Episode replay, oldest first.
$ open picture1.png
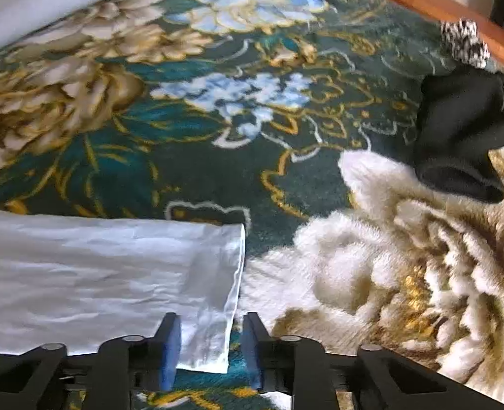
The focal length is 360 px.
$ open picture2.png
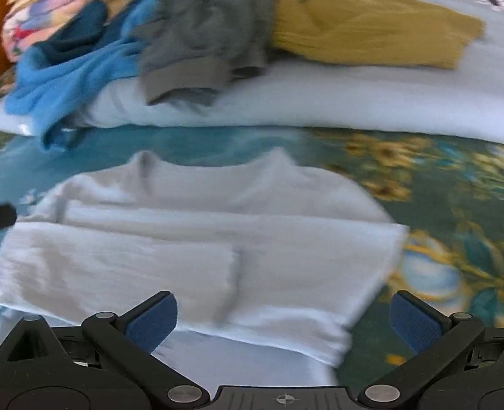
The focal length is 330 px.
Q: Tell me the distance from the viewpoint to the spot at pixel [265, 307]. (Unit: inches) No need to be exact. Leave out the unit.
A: 9
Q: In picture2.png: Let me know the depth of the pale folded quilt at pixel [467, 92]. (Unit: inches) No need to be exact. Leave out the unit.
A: 12
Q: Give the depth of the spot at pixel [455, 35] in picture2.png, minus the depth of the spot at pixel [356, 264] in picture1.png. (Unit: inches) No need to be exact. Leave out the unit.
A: 8
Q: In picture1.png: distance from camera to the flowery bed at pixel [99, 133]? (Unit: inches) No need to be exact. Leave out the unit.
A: 11
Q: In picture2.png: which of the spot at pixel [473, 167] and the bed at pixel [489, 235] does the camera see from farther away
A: spot at pixel [473, 167]
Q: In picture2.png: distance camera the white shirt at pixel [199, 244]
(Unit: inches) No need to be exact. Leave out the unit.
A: 11
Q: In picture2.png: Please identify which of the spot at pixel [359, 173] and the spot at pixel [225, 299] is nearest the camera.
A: spot at pixel [225, 299]
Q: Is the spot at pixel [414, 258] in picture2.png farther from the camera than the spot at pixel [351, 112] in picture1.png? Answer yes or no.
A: No.
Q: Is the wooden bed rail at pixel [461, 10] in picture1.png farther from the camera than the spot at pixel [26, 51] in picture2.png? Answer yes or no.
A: Yes.
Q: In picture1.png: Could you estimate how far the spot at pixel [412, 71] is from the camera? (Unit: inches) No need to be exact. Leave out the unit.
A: 13
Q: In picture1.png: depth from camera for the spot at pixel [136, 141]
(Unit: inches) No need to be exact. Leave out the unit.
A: 10
